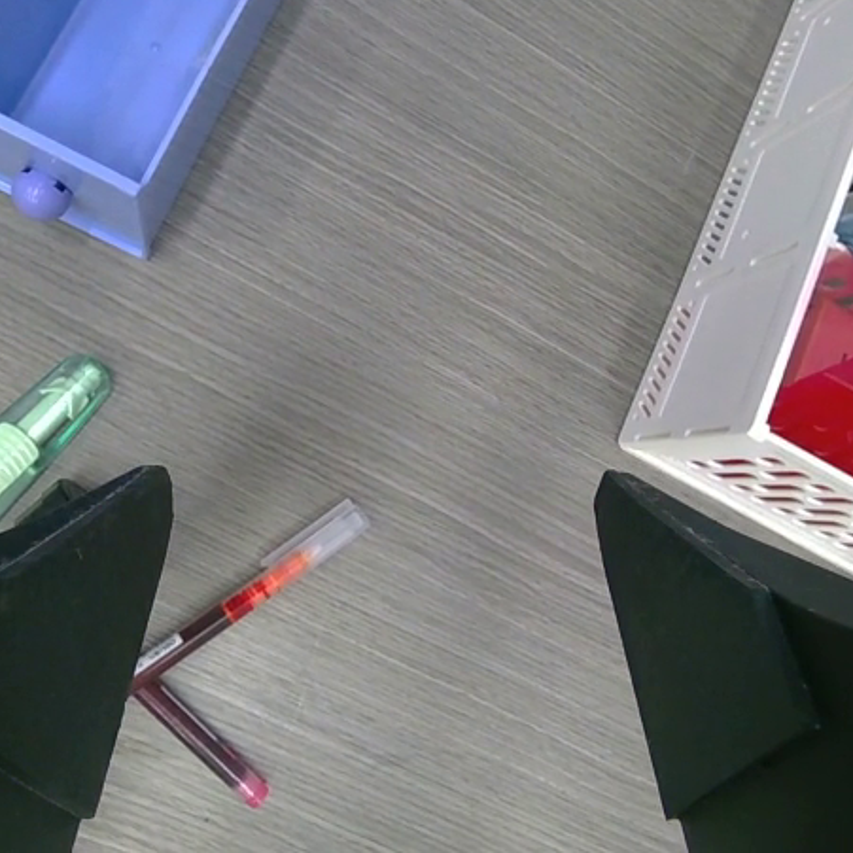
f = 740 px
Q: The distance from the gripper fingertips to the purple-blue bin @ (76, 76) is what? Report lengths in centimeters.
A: 24.5 cm
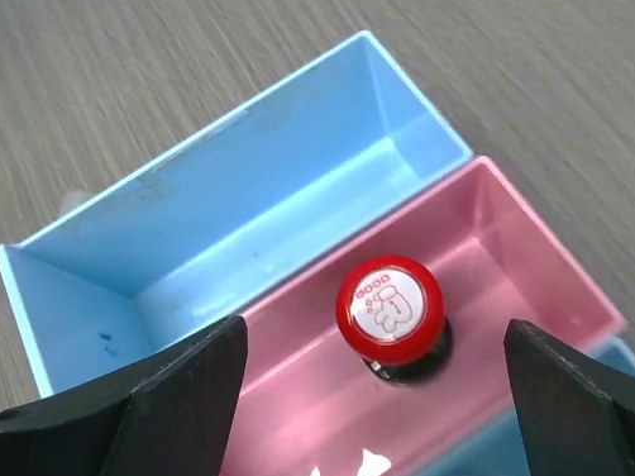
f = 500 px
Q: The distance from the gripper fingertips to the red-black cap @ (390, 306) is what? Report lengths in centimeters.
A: 1.1 cm
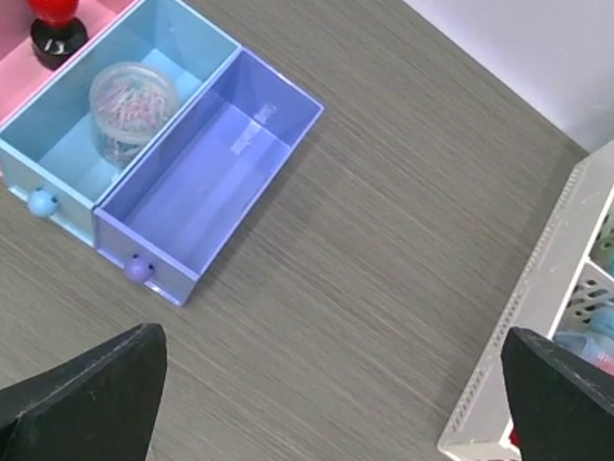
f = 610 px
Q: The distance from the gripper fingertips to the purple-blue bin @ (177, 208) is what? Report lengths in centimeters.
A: 33.5 cm
